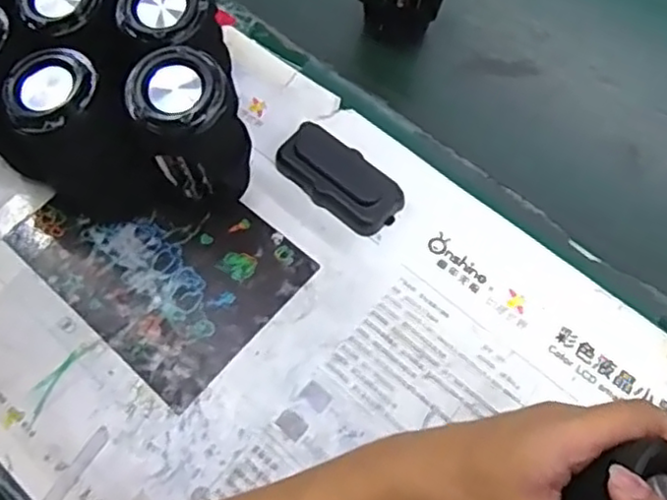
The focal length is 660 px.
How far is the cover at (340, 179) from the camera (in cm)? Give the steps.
Edges: (289, 137), (391, 222)
Actual span ~ 10.8 cm
Apparent span = sqrt((391 - 289)**2 + (222 - 137)**2) = 133 px
Depth = focal length * actual span / apparent span = 660 * 10.8 / 133 = 53.6 cm
